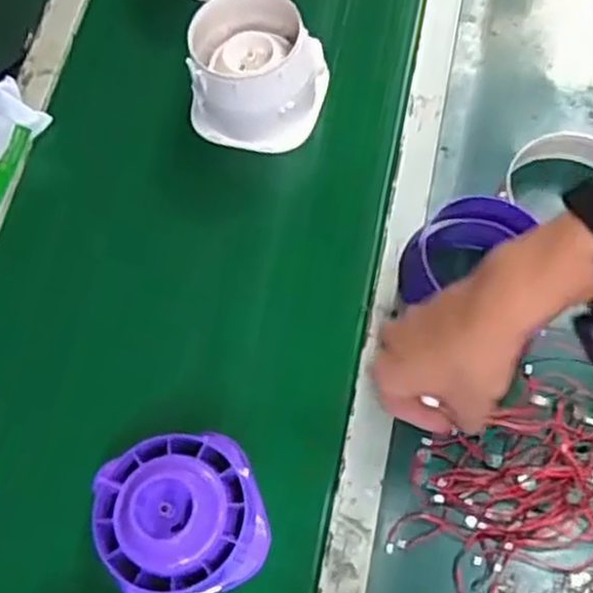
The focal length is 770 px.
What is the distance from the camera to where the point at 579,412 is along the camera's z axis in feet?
2.10

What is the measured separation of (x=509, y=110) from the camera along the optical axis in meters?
0.79

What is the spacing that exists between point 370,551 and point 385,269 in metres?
0.26

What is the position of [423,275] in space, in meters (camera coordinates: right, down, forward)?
(0.103, -0.016, 0.615)

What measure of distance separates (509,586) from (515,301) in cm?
30.6

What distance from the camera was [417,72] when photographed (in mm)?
813

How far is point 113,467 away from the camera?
2.118 ft

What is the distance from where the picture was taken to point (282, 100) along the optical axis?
771 millimetres

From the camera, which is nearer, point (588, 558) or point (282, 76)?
point (588, 558)

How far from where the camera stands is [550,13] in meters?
0.83

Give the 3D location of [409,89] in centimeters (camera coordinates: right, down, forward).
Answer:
(12.0, -21.8, 81.7)

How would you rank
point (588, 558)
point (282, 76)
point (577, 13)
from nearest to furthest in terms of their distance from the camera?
1. point (588, 558)
2. point (282, 76)
3. point (577, 13)

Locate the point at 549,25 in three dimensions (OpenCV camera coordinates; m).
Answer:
(0.273, -0.292, 0.830)

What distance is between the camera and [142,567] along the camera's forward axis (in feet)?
2.02

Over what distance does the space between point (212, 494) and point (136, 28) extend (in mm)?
654

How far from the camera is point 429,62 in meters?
0.82

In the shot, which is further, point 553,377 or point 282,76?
point 282,76

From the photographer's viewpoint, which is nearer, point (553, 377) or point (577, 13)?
point (553, 377)

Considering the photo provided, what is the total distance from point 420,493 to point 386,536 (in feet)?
0.15

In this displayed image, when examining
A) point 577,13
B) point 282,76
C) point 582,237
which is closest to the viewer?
point 582,237

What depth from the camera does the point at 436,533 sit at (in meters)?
0.62

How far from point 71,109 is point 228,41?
0.21 m

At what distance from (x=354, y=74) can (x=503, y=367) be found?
594 millimetres
